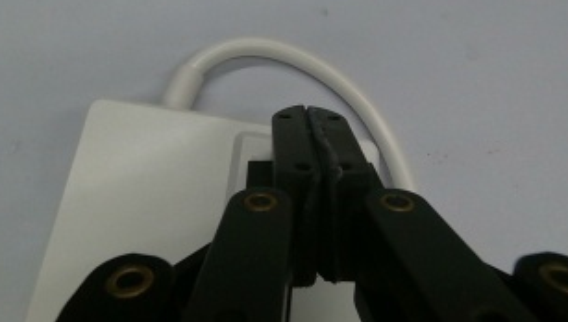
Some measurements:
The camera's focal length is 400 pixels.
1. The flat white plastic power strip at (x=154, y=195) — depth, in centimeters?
10.6 centimeters
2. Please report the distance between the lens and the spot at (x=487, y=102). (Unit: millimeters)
163 millimeters
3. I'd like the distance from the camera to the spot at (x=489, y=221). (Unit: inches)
5.8 inches
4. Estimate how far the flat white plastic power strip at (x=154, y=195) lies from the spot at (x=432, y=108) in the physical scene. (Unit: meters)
0.110 meters
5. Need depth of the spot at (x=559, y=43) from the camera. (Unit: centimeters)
18.0 centimeters
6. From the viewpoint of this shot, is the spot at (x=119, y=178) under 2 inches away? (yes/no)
no
